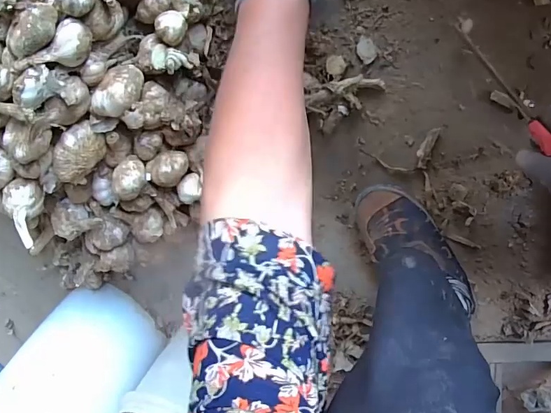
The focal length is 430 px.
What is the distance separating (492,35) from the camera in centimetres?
37.5

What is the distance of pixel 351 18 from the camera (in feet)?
1.399

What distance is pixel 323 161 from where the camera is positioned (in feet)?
1.743

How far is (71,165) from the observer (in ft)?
1.531

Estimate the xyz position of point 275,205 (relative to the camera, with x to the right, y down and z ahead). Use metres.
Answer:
(0.000, -0.001, 0.266)

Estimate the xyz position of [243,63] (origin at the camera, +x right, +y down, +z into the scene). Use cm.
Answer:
(-2.7, -10.1, 29.7)

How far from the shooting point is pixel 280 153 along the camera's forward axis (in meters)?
0.273

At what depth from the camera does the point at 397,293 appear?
0.350 m

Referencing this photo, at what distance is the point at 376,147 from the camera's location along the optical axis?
0.493 m

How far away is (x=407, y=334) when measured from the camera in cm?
30.6

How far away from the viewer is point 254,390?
197 millimetres

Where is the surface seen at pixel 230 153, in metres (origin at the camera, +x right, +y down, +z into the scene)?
(-0.029, -0.034, 0.274)
